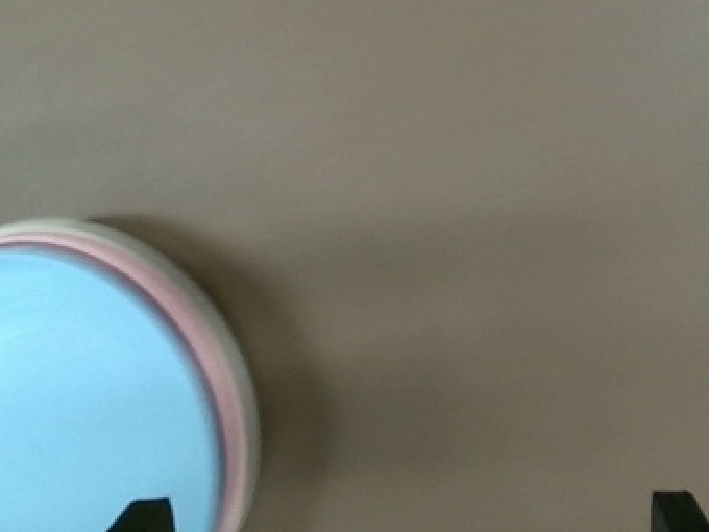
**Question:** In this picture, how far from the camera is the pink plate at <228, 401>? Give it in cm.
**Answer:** 36.7 cm

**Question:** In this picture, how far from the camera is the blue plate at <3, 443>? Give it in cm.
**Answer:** 39.7 cm

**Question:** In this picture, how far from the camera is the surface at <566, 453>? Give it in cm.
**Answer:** 36.4 cm

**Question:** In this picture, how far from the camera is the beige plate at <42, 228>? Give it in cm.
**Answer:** 39.5 cm

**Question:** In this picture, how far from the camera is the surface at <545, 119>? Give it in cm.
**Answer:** 34.2 cm

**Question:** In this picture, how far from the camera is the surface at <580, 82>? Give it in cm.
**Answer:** 33.4 cm

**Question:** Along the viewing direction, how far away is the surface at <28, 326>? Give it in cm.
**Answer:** 38.3 cm

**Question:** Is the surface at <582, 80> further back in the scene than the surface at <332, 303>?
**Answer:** no

